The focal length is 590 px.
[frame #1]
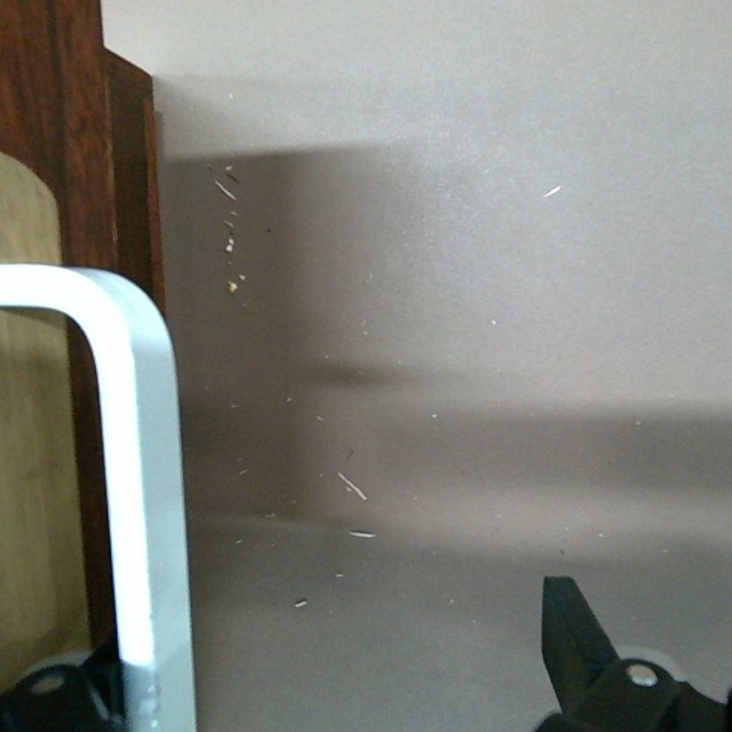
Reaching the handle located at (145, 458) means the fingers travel 3.9 centimetres left, 5.0 centimetres up and 4.9 centimetres back.
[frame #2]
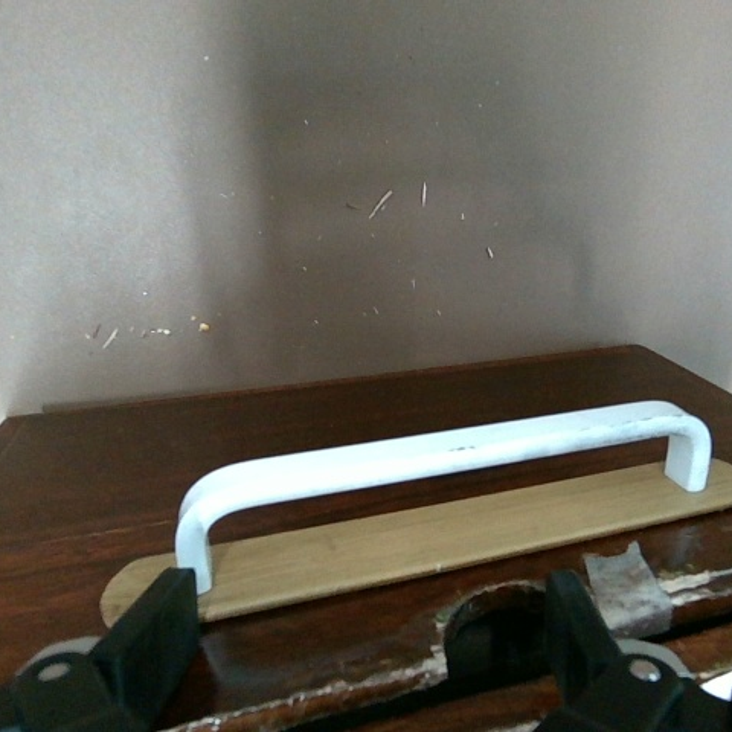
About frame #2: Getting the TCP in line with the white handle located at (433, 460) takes 1.7 centimetres right and 3.8 centimetres up.
